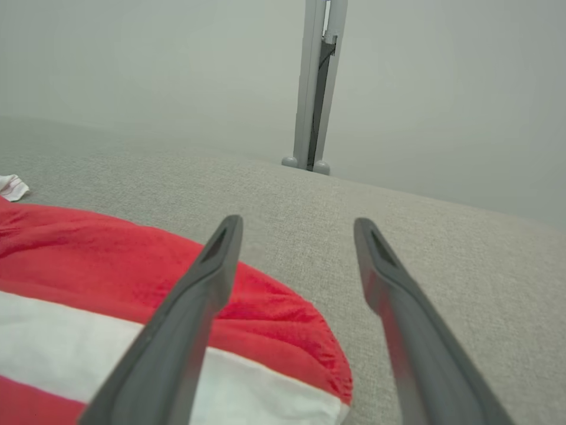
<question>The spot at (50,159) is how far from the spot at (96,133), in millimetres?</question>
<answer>116 mm</answer>
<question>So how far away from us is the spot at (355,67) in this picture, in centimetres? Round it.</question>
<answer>55 cm</answer>
